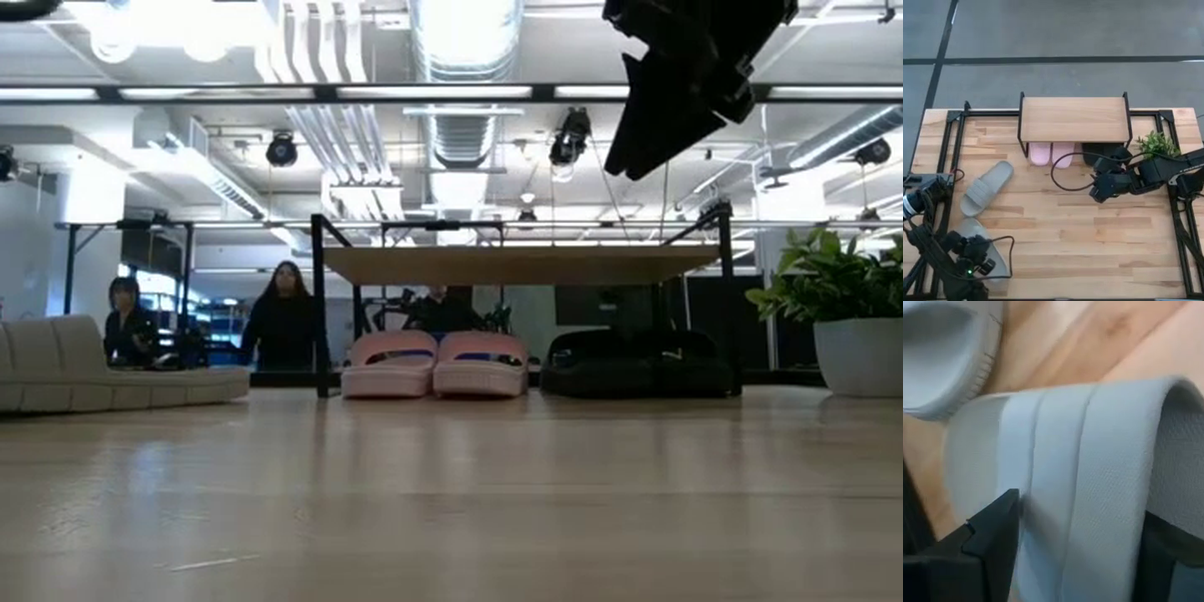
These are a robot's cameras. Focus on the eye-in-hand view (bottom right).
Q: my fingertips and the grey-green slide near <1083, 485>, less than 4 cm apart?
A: Yes.
